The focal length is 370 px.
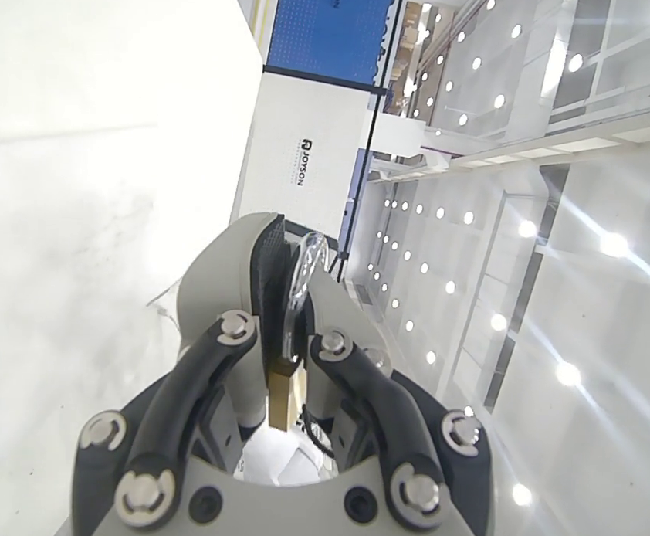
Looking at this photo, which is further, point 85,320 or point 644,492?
point 644,492

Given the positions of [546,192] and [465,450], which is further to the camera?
[546,192]

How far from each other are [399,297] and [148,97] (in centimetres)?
717.5

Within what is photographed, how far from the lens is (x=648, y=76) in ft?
12.20

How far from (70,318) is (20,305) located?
59 mm

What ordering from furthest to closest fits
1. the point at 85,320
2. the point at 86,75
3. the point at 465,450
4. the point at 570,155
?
the point at 570,155
the point at 85,320
the point at 86,75
the point at 465,450

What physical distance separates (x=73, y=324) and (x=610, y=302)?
16.124 feet

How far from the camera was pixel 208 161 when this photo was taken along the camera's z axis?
504 mm

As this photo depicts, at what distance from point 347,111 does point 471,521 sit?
330.8 centimetres

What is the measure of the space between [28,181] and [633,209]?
5.02m

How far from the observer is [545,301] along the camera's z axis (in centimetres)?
465.3

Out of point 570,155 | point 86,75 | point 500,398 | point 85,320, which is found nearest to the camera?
point 86,75

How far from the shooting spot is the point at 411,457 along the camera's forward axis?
6.8 centimetres

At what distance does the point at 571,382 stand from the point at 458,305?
193.7 cm

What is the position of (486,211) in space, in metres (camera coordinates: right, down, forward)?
(2.372, -0.836, 5.574)

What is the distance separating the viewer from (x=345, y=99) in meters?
3.05

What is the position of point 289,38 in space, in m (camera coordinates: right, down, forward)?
(-0.285, -1.904, 2.928)

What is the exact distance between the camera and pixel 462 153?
5.73 m

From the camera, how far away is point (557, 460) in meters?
4.27

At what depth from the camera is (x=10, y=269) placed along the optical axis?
0.19 metres

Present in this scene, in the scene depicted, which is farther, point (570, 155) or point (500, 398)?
point (500, 398)

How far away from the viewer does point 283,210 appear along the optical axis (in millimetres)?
3290

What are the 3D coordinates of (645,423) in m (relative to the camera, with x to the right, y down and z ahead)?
(3.011, 1.462, 3.576)
